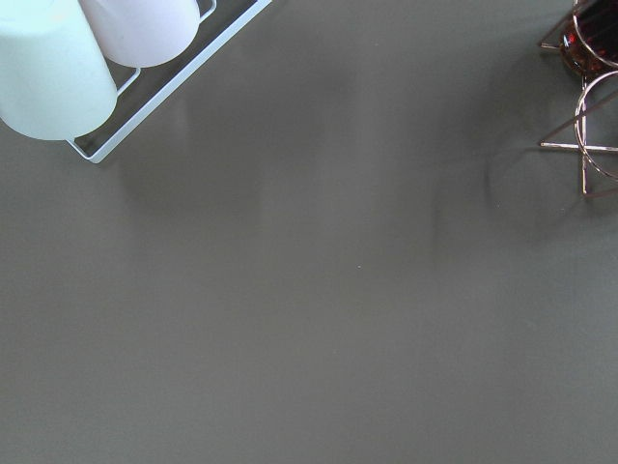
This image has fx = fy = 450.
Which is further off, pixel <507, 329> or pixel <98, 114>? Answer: For pixel <507, 329> versus pixel <98, 114>, the deeper object is pixel <507, 329>.
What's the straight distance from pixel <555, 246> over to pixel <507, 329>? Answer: The direct distance between pixel <555, 246> and pixel <507, 329> works out to 8.1 centimeters.
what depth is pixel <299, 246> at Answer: The distance between the lens and pixel <299, 246> is 37.8 centimeters.
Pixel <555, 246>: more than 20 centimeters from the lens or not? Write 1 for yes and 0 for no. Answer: 1
